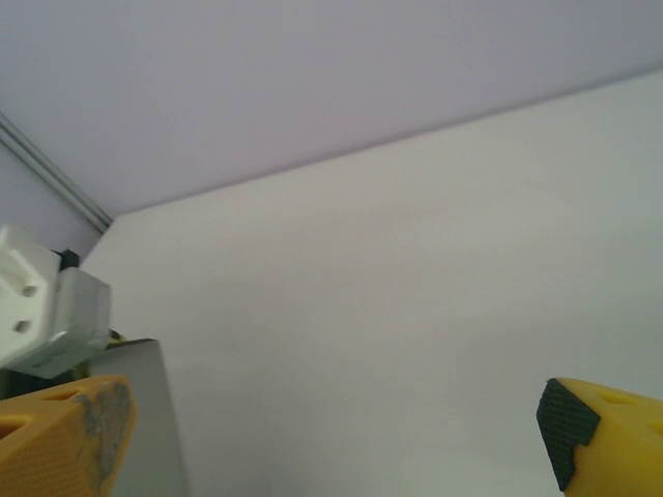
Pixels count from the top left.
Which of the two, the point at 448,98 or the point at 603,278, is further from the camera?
point at 448,98
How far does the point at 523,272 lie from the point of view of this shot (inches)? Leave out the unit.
15
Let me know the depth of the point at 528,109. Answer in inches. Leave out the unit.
22
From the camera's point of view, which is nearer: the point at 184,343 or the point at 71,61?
point at 184,343
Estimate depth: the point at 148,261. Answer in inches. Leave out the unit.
27
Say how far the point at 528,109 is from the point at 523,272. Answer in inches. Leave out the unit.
11
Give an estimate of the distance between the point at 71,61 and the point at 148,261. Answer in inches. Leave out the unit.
13
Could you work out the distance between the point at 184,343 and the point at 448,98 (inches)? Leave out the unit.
19
